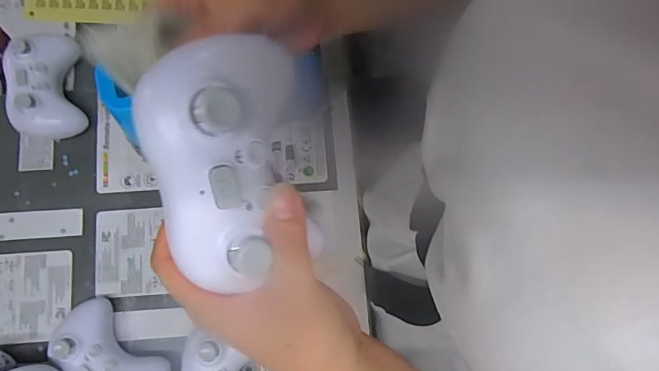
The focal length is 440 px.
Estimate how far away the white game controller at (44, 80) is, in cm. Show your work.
Edge pixels: (45, 33), (45, 139)
Real size ≈ 11.0 cm
Size in pixels = 139 - 33 = 106 px
Distance = focal length · real size / size in pixels = 440 · 11.0 / 106 = 45.7 cm
